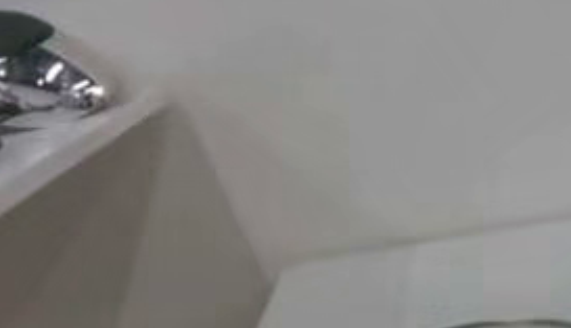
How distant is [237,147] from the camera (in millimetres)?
703

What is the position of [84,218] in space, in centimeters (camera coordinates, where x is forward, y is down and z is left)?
(76.3, 5.8, 20.3)

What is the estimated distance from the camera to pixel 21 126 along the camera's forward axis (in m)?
0.622

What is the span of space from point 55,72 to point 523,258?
447mm

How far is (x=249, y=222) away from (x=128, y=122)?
16.7 centimetres

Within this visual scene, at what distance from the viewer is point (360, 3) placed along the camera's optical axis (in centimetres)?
63.3

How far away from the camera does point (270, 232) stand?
72.7 centimetres

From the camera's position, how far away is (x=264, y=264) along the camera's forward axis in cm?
74.0

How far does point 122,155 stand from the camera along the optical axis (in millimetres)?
731

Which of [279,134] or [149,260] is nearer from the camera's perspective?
[279,134]

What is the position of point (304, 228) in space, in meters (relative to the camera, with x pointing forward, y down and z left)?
(0.717, 0.067, -0.021)

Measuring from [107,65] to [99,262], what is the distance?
8.52 inches

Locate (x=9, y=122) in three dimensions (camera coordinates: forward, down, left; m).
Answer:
(0.641, -0.033, 0.228)

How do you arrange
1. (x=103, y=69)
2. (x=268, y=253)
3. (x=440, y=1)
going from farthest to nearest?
(x=268, y=253)
(x=103, y=69)
(x=440, y=1)

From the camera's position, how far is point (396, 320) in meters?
0.565

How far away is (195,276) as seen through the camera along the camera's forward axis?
76.1cm

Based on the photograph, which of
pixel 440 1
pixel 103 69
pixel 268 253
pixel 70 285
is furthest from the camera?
pixel 70 285

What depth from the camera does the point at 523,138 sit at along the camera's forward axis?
0.639 m

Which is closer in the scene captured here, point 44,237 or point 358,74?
point 358,74

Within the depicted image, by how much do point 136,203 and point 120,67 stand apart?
5.47 inches

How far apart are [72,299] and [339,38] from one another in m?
0.415

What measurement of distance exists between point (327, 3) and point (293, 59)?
0.200ft

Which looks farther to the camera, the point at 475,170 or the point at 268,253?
the point at 268,253
